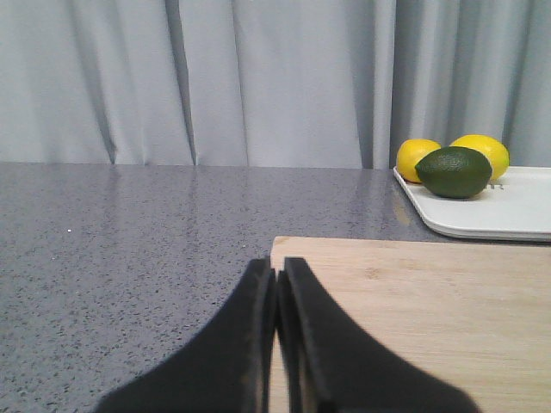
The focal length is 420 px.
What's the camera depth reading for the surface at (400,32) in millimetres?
655mm
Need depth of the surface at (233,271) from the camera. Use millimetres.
354mm
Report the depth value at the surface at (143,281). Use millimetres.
338mm
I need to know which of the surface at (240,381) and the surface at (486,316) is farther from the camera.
The surface at (486,316)
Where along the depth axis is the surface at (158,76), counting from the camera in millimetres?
656mm
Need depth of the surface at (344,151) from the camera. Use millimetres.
691mm
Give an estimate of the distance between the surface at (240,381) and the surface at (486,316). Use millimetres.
253mm
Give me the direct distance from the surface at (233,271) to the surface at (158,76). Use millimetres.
414mm
